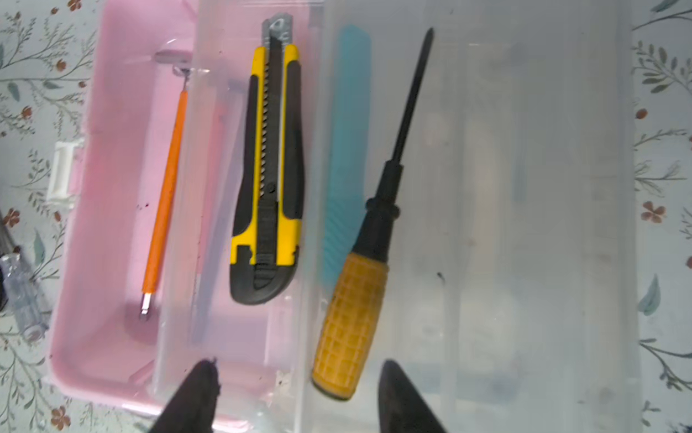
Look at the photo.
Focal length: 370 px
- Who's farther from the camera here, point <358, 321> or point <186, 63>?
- point <186, 63>
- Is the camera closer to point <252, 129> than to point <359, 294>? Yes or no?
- no
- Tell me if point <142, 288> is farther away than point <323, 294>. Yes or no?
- yes
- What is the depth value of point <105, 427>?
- about 0.30 meters
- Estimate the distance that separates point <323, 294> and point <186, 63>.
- about 0.24 meters
